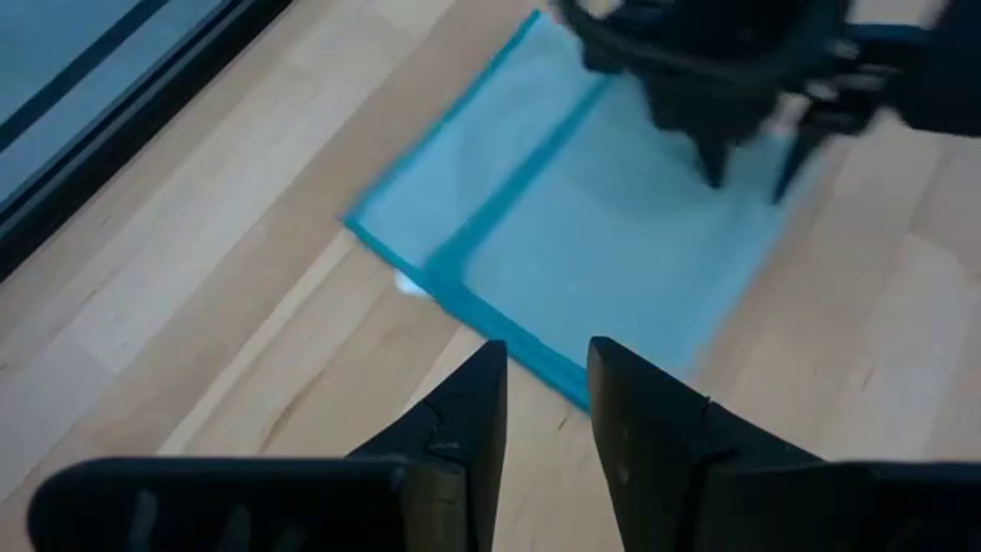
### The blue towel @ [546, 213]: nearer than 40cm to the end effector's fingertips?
yes

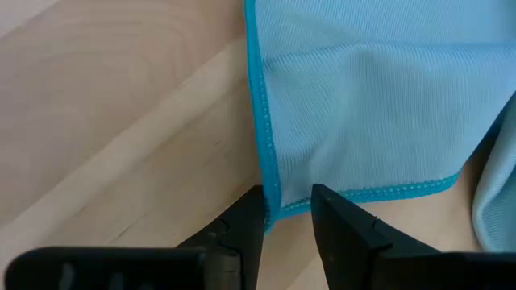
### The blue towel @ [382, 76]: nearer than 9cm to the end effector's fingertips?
yes

